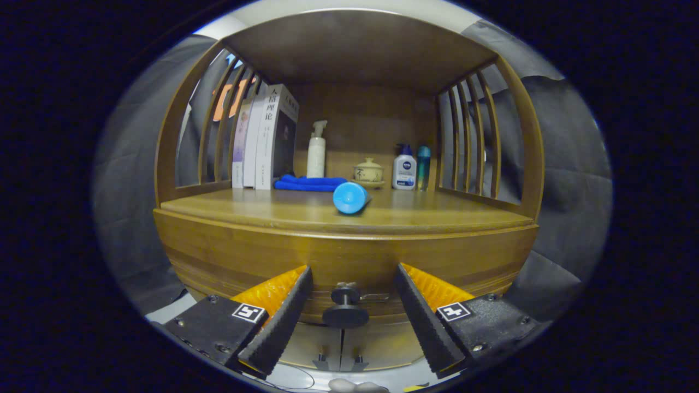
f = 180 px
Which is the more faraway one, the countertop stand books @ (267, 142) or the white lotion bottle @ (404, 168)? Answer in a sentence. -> The white lotion bottle lies farther out.
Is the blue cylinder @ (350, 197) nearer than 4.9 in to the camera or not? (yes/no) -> No
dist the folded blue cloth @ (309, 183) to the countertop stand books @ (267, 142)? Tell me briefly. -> Straight line: 5.1 in.
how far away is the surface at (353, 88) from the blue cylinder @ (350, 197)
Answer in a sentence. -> They're about 18.6 in apart.
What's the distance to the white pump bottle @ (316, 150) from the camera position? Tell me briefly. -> Approximately 16.4 in.
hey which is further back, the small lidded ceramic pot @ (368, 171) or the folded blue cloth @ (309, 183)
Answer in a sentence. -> The small lidded ceramic pot is further away.
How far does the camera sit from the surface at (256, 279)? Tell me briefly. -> About 5.4 in.
